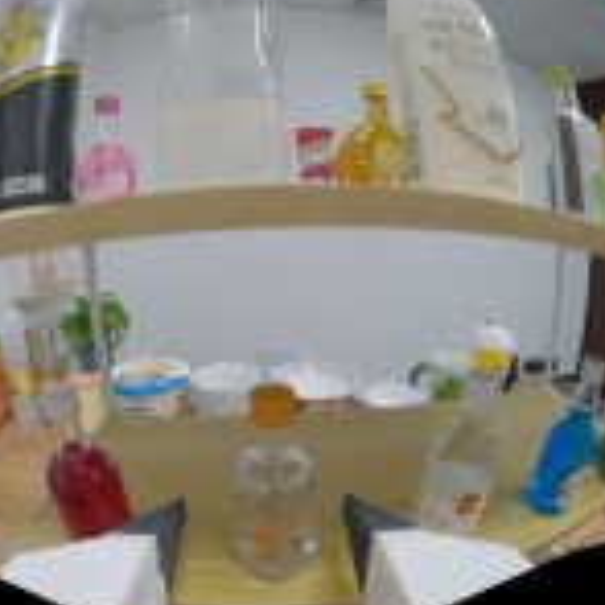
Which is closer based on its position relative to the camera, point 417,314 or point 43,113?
point 43,113

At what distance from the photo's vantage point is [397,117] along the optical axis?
6.143 feet

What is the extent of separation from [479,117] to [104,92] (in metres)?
2.28

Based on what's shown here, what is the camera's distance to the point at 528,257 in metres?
2.12

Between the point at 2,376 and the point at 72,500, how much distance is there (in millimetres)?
601

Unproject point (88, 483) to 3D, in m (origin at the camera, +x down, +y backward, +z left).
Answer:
(0.078, -0.121, 0.091)

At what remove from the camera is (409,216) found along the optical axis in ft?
0.30

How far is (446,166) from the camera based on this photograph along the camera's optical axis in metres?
0.12

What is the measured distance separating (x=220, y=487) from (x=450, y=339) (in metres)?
2.19

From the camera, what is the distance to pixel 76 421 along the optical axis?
0.13 m

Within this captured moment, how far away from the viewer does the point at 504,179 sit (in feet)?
0.36

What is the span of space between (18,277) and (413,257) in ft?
6.45

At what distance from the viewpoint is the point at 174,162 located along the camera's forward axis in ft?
0.33

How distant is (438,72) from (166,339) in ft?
6.71

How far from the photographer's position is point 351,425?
0.29 m

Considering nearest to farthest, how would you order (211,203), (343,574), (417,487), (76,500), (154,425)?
(211,203)
(76,500)
(343,574)
(417,487)
(154,425)

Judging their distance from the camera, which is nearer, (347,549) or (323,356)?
(347,549)

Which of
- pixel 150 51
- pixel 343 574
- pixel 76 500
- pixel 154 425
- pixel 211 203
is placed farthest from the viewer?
pixel 150 51

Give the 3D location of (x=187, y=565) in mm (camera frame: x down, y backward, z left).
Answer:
(134, -140, 55)

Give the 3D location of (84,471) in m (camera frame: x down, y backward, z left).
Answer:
(0.073, -0.122, 0.093)

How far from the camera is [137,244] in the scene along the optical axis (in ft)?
5.99

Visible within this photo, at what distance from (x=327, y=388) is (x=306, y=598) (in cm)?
41.8

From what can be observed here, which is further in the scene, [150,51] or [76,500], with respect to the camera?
[150,51]
